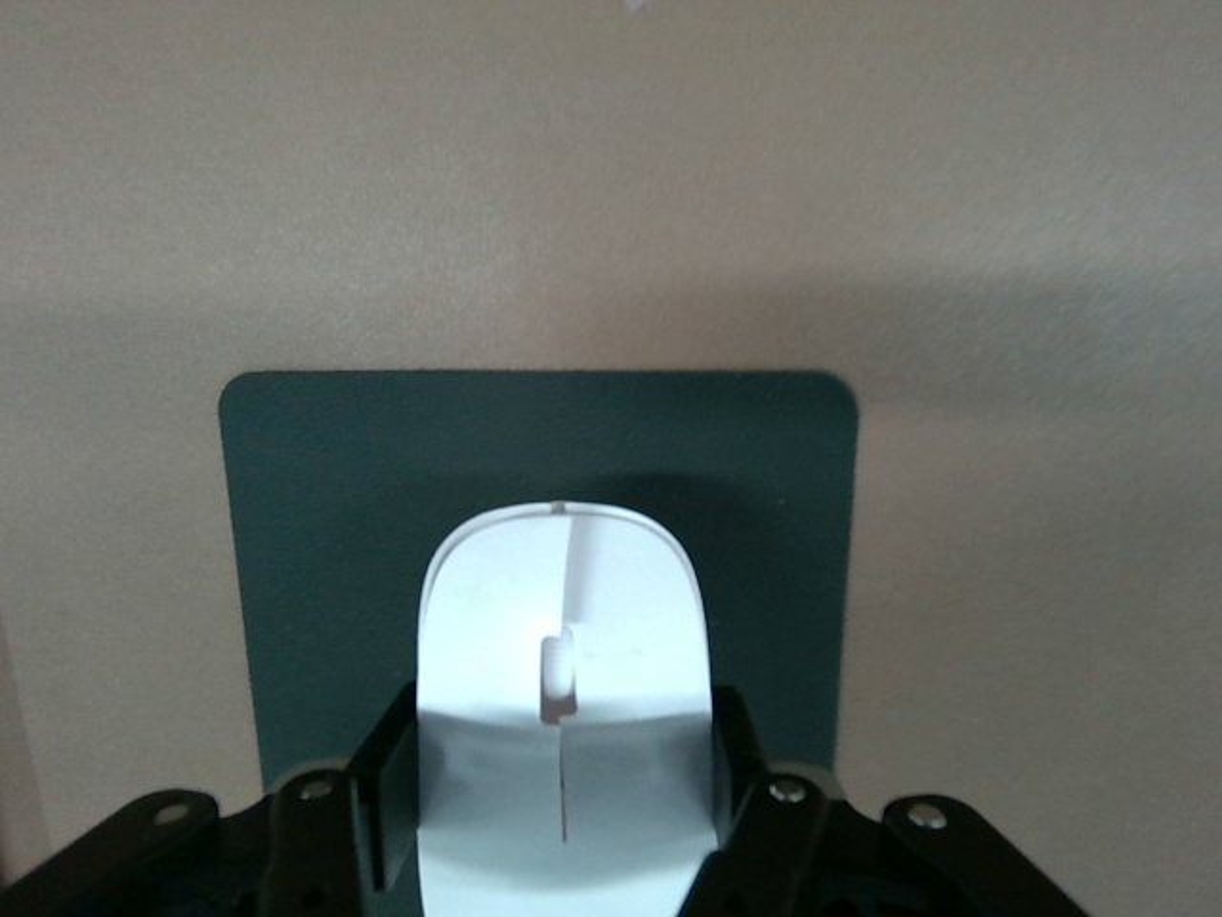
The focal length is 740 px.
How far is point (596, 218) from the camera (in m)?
0.177
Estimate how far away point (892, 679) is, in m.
0.196
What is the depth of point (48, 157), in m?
0.181
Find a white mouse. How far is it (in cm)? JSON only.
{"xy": [566, 705], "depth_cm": 13.7}
